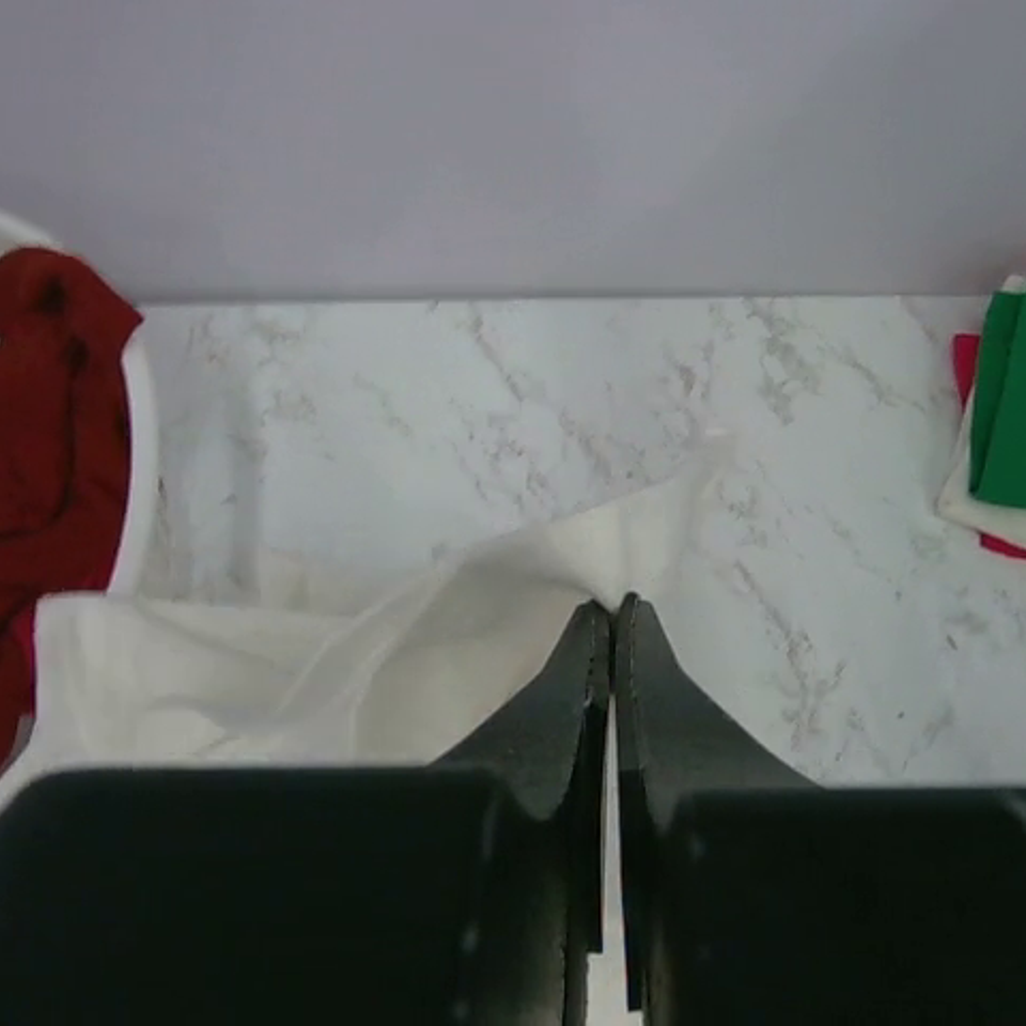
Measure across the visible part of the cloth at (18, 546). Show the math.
Physical size: about 27.9 cm
Edge pixels: (2, 761), (41, 251)
Apparent size = sqrt((41 - 2)^2 + (761 - 251)^2) = 511 px
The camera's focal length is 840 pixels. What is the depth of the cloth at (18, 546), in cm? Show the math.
Distance = focal length * physical size / apparent size = 840 * 27.9 / 511 = 45.9 cm
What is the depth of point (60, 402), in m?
0.493
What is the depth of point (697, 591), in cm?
64.0
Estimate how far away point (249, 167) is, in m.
0.549
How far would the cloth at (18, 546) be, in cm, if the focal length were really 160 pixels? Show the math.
Distance = focal length * physical size / apparent size = 160 * 27.9 / 511 = 8.7 cm
